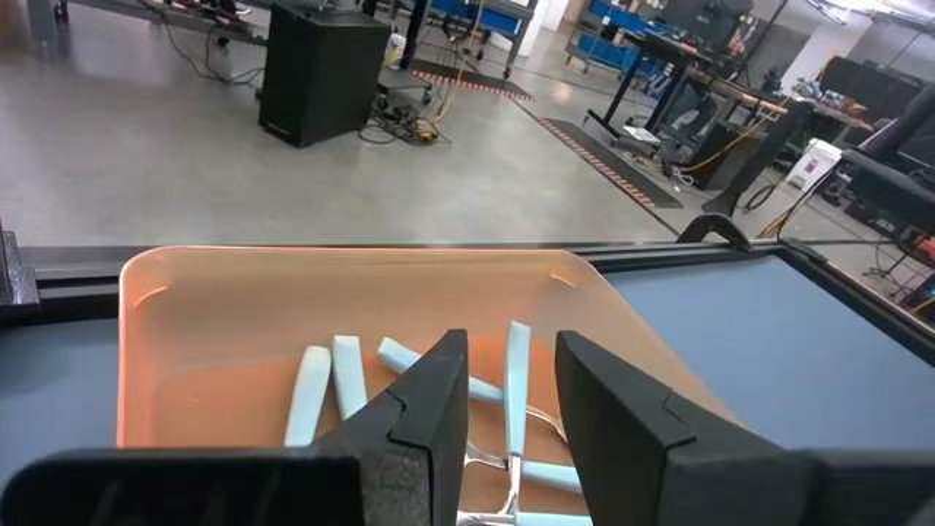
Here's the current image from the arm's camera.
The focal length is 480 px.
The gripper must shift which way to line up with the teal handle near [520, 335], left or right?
The side of the gripper that the teal handle near [520, 335] is on is the right.

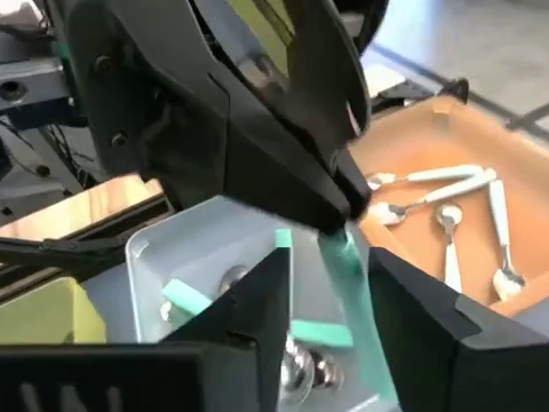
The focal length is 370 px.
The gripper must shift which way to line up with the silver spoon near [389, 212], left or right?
The side of the gripper that the silver spoon near [389, 212] is on is the right.

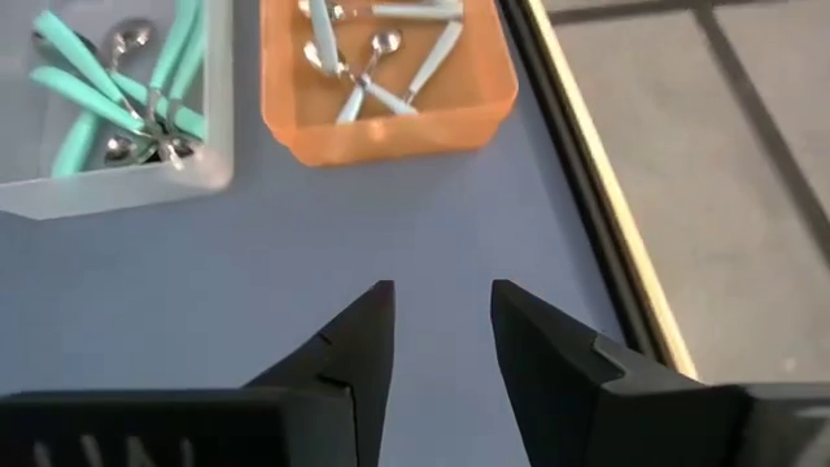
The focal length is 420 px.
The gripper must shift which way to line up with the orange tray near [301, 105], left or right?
The side of the gripper that the orange tray near [301, 105] is on is the left.

